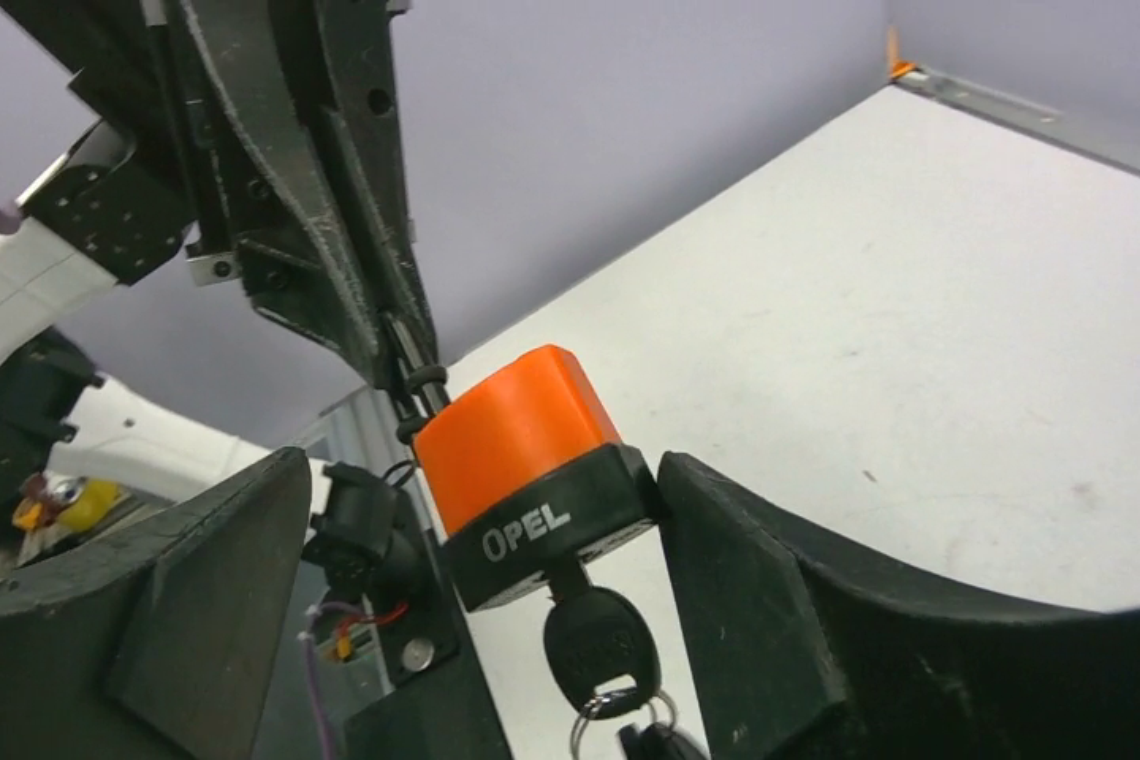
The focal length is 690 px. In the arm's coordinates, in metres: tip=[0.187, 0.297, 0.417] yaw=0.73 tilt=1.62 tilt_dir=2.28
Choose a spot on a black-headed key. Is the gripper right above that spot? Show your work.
Black-headed key: at (602, 643)
Spot straight below the gripper: (481, 463)
Offset right in the picture ≈ 0.015 m
Offset up in the picture ≈ -0.034 m
Picture right, in the arm's axes = (cos(yaw), sin(yaw)) = (cos(0.73), sin(0.73)) = (0.745, 0.667)
Picture up, in the arm's axes = (-sin(yaw), cos(yaw)) = (-0.667, 0.745)
Move = offset right × picture right + offset up × picture up = 0.015 × (0.745, 0.667) + (-0.034) × (-0.667, 0.745) = (0.034, -0.015) m
Goal = tip + move = (0.187, 0.297) + (0.034, -0.015) = (0.221, 0.282) m
Distance to move = √(0.034² + (-0.015)²) = 0.037 m
Lined up (within 0.02 m)? 0.037 ≥ 0.02, so no
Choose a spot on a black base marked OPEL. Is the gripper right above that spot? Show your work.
Black base marked OPEL: at (550, 539)
Spot straight below the gripper: (481, 463)
Offset right in the picture ≈ 0.013 m
Offset up in the picture ≈ -0.020 m
Picture right, in the arm's axes = (cos(yaw), sin(yaw)) = (cos(0.73), sin(0.73)) = (0.745, 0.667)
Picture up, in the arm's axes = (-sin(yaw), cos(yaw)) = (-0.667, 0.745)
Move = offset right × picture right + offset up × picture up = 0.013 × (0.745, 0.667) + (-0.020) × (-0.667, 0.745) = (0.023, -0.006) m
Goal = tip + move = (0.187, 0.297) + (0.023, -0.006) = (0.210, 0.291) m
Distance to move = √(0.023² + (-0.006)²) = 0.024 m
Lined up (within 0.02 m)? 0.024 ≥ 0.02, so no
